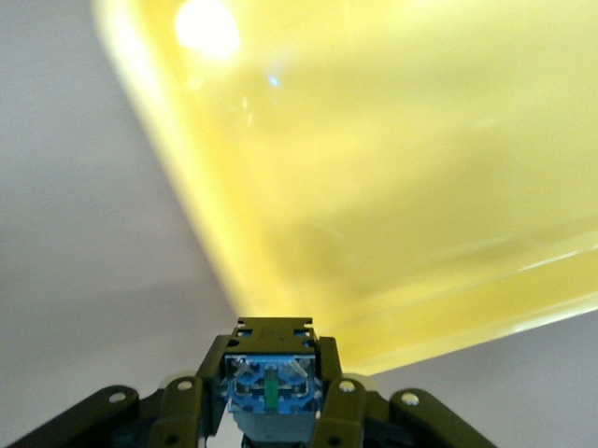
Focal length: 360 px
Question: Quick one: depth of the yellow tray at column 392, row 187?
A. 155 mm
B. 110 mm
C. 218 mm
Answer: C

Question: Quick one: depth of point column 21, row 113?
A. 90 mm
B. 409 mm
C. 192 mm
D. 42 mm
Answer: C

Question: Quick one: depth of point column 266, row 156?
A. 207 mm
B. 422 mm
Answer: A

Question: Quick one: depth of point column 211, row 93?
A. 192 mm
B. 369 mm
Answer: A

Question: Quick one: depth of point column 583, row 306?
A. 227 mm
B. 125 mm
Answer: A

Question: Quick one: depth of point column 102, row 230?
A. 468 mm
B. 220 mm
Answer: B

